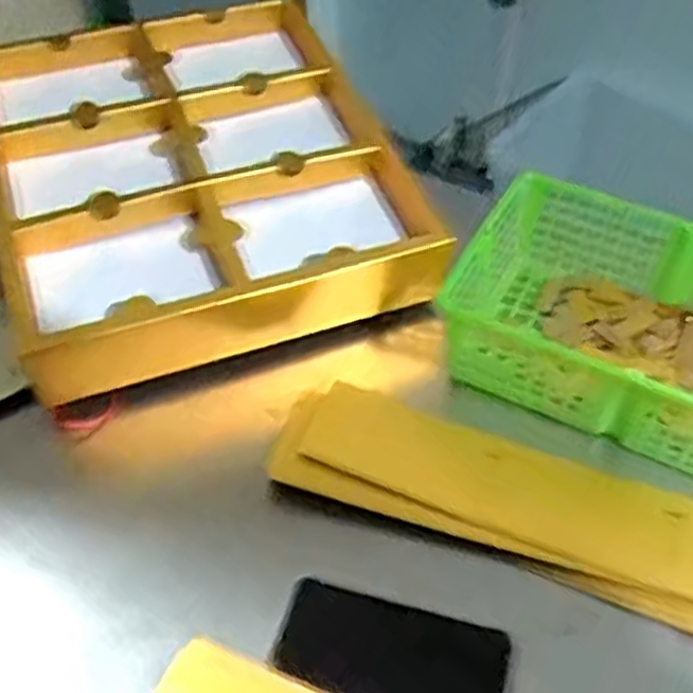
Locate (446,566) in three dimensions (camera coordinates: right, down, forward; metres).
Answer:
(0.076, 0.168, 0.655)

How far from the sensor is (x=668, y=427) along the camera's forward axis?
67.7cm

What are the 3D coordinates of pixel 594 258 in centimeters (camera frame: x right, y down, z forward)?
(24.2, -8.6, 82.7)

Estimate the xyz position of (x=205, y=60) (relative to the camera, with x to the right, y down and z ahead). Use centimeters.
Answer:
(-16.8, -33.9, 100.1)

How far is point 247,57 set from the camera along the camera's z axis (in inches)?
39.07

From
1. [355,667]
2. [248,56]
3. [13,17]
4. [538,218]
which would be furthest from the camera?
[13,17]

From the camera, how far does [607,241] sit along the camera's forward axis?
811 millimetres

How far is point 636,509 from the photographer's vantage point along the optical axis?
26.30 inches

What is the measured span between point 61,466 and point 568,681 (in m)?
0.43

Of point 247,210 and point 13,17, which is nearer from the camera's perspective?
point 247,210

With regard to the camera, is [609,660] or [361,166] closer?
[609,660]

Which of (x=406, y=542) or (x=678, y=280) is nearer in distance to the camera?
(x=406, y=542)

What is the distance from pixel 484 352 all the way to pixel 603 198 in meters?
0.20

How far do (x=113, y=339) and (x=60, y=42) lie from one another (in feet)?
1.35

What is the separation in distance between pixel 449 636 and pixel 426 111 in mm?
1538

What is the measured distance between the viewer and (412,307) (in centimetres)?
81.7

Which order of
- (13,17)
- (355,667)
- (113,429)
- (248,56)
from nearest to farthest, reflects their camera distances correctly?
(355,667), (113,429), (248,56), (13,17)

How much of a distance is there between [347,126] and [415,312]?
0.799ft

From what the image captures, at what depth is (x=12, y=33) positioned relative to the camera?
232.7 centimetres

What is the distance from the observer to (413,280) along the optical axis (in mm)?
831

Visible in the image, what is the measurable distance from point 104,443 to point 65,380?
64 millimetres

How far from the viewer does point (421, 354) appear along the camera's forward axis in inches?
33.12

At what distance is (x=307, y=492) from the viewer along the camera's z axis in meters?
0.69
